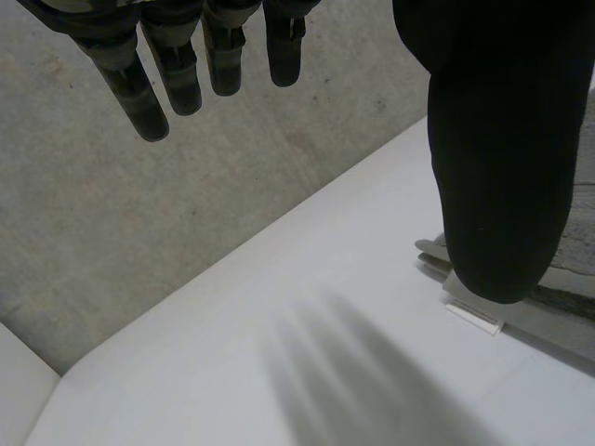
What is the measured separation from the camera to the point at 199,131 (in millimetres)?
643

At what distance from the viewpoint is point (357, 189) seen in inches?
24.58

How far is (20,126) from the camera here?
566 millimetres

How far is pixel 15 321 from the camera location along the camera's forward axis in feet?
2.02

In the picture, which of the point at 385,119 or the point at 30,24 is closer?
the point at 30,24

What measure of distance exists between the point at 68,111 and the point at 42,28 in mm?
122

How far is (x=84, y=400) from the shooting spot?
506mm

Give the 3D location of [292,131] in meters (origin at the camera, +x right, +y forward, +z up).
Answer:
(-0.011, 0.691, 0.179)

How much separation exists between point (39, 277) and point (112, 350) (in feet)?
0.59

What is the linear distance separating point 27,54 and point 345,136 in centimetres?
54.1

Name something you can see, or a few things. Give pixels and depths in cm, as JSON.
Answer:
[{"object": "wall", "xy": [140, 205], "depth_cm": 63.8}]

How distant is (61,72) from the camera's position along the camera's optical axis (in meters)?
0.57

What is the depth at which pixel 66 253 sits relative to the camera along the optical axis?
61.9cm

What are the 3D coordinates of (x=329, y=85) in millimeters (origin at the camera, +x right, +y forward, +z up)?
(60, 696, 268)

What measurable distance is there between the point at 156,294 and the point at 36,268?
0.20 meters

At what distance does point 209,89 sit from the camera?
2.080 feet

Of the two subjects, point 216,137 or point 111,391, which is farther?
point 216,137
